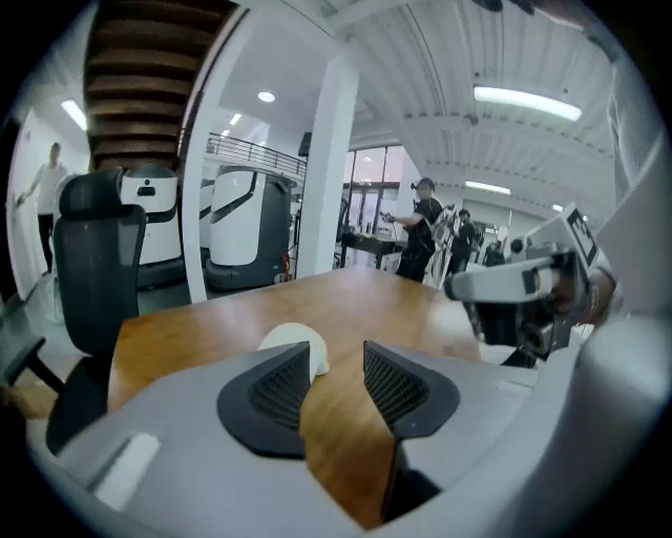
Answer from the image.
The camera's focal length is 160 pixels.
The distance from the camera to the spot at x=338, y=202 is 1.2m.
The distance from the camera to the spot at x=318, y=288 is 0.5m.
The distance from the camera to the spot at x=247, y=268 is 1.2m.
